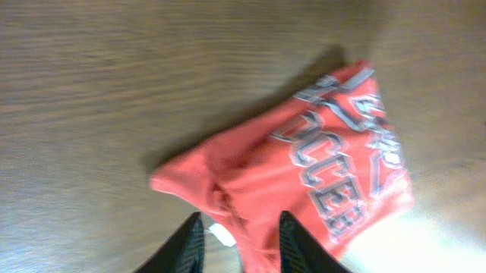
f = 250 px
> From the camera's view, to reach the red fabric at [335, 180], which way must the small white tag travel horizontally?
right
> As seen in this image, should the gripper go down or up to get clear of the small white tag?
up
> Would moving the gripper ahead by 5 centimetres leave its fingertips short of the small white tag? Write 1 for yes and 0 for no.
1
